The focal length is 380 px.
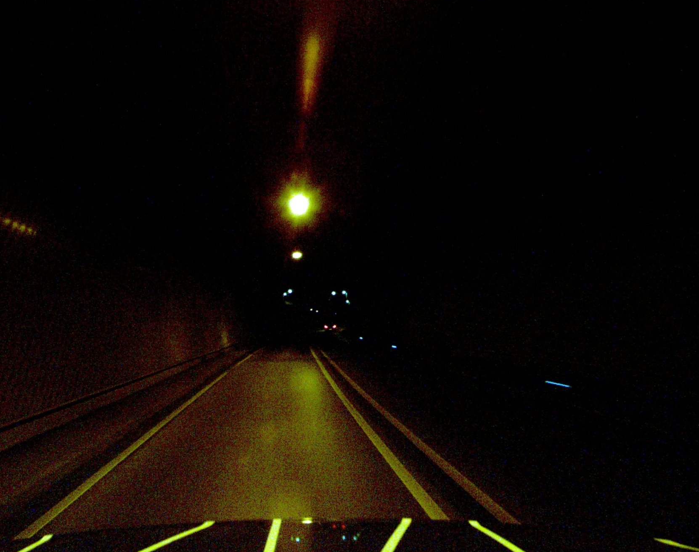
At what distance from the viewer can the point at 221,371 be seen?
1255 centimetres

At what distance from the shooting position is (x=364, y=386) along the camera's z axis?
905cm

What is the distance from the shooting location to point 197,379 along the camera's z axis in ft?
32.8

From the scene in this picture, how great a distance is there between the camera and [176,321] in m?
10.8

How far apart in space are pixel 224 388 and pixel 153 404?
2.60 metres

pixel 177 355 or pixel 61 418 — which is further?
pixel 177 355

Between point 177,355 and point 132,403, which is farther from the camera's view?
point 177,355

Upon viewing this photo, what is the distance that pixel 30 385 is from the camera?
421 cm

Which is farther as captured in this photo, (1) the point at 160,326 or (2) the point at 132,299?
(1) the point at 160,326

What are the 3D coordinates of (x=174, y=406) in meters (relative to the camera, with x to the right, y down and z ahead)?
(-3.62, 2.67, 7.17)

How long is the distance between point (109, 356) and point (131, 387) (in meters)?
1.16

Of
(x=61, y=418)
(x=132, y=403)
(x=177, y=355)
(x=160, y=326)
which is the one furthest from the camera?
(x=177, y=355)

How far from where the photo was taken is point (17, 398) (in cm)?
396

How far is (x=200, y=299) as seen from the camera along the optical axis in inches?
558

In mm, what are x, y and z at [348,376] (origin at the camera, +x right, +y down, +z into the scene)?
(-75, 2778, 10557)

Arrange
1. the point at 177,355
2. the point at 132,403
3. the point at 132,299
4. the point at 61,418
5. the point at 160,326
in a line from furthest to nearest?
the point at 177,355 > the point at 160,326 > the point at 132,299 > the point at 132,403 > the point at 61,418

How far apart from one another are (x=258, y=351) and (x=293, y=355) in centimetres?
553

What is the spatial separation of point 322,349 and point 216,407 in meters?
12.7

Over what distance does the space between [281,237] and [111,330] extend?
7.73m

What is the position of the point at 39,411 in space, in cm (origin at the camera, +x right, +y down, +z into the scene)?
(-416, 177, 430)

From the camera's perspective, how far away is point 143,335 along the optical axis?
823cm

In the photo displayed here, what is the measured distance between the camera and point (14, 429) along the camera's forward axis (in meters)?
3.80

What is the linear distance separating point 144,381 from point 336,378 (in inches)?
195
